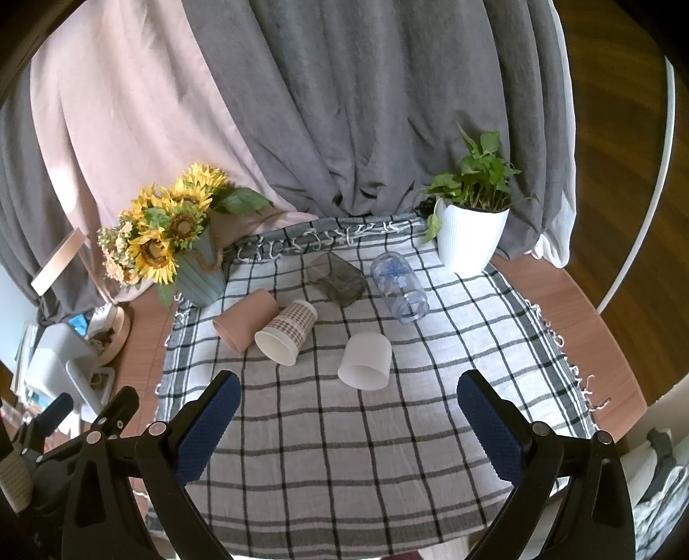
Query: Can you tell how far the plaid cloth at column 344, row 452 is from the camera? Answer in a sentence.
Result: The depth of the plaid cloth at column 344, row 452 is 30.3 centimeters.
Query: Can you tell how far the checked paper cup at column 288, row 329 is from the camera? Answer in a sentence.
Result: The depth of the checked paper cup at column 288, row 329 is 37.9 centimeters.
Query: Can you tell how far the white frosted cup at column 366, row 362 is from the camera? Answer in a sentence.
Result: The depth of the white frosted cup at column 366, row 362 is 32.4 centimeters.
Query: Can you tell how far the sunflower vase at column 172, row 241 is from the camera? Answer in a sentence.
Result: The depth of the sunflower vase at column 172, row 241 is 32.8 centimeters.
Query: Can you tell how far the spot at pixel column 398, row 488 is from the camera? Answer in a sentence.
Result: The depth of the spot at pixel column 398, row 488 is 26.1 centimeters.
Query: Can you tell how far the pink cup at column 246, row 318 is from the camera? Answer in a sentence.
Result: The depth of the pink cup at column 246, row 318 is 40.8 centimeters.
